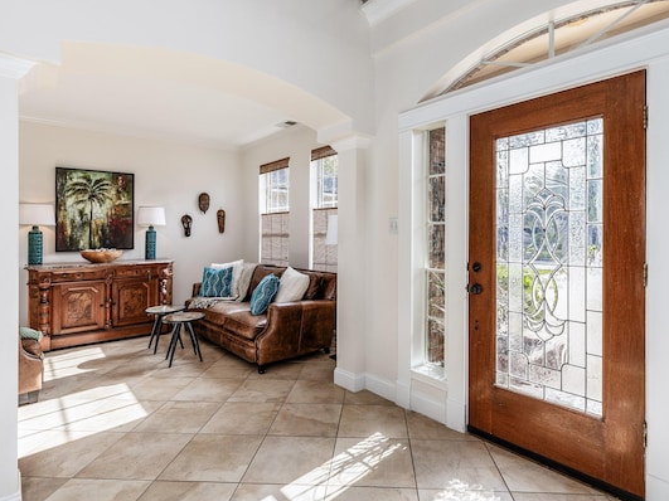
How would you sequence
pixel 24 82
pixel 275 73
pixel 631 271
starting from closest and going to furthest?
pixel 631 271 < pixel 24 82 < pixel 275 73

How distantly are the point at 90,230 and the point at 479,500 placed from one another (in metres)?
5.52

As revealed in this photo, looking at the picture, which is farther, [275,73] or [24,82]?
[275,73]

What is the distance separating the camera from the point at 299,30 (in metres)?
2.71

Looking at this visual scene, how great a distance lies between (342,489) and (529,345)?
131cm

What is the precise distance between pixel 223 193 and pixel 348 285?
3913 millimetres

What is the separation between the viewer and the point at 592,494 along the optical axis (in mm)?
1858

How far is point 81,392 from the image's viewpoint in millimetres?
3393

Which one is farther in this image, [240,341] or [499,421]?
[240,341]

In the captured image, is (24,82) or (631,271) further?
(24,82)

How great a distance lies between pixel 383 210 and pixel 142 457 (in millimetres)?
2305

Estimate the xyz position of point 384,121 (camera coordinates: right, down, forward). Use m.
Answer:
(0.41, -1.05, 3.08)

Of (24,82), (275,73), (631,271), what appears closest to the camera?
(631,271)

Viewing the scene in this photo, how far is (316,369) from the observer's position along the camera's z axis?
3841 millimetres

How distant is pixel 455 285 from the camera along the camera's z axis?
2555 mm

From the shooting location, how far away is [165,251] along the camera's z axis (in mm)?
5992

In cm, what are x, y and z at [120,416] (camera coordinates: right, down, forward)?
(-155, 121, 291)

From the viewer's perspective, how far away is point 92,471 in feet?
7.30

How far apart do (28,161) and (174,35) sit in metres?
4.03

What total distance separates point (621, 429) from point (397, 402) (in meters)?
1.53

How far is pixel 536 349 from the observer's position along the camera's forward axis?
2.17 metres

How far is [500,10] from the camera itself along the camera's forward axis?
2240mm

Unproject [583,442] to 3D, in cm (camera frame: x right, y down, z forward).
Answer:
(130, 100, 193)
